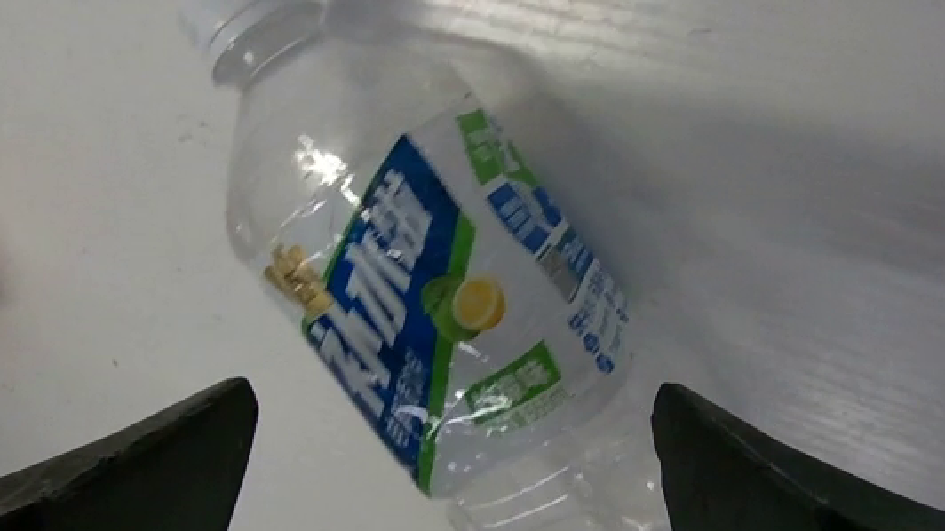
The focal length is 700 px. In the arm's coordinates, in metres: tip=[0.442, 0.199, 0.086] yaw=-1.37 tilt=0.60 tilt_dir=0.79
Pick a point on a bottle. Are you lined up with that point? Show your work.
Bottle: at (436, 350)
Where the gripper would land if lowered vertically: (458, 388)
Offset right in the picture ≈ -0.005 m
Offset up in the picture ≈ 0.007 m
Picture right, in the arm's axes = (cos(yaw), sin(yaw)) = (cos(-1.37), sin(-1.37)) = (0.199, -0.980)
Picture up, in the arm's axes = (-sin(yaw), cos(yaw)) = (0.980, 0.199)
Move = offset right × picture right + offset up × picture up = -0.005 × (0.199, -0.980) + 0.007 × (0.980, 0.199) = (0.006, 0.006) m
Target = tip + move = (0.442, 0.199) + (0.006, 0.006) = (0.448, 0.205) m
Length of the move = √(0.006² + 0.006²) = 0.008 m
Lined up (within 0.02 m)? 0.008 < 0.02, so yes
